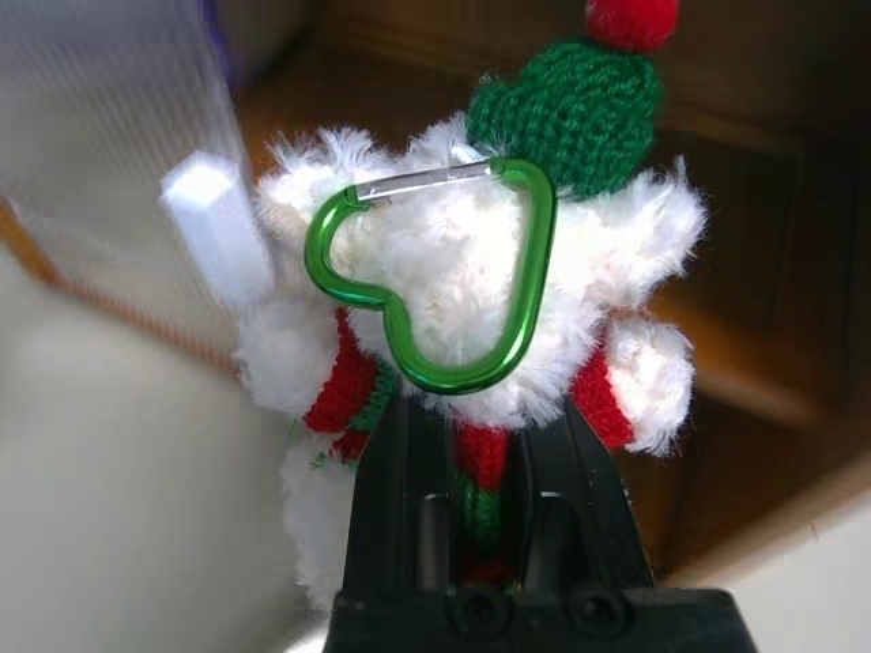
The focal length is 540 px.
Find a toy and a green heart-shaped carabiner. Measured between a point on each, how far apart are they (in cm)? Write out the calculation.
Toy: pixel (576, 114), depth ≈ 8.1 cm
Green heart-shaped carabiner: pixel (479, 374), depth ≈ 7.4 cm
Difference in the image plane ≈ 4.2 cm
Depth difference = 8.1 − 7.4 = 0.7 cm
Distance = √(difference in the image plane² + depth difference²) = √(4.2² + 0.7²) = 4.3 cm
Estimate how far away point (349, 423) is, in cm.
10.6
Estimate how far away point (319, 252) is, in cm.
8.9
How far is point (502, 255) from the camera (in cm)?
7.9
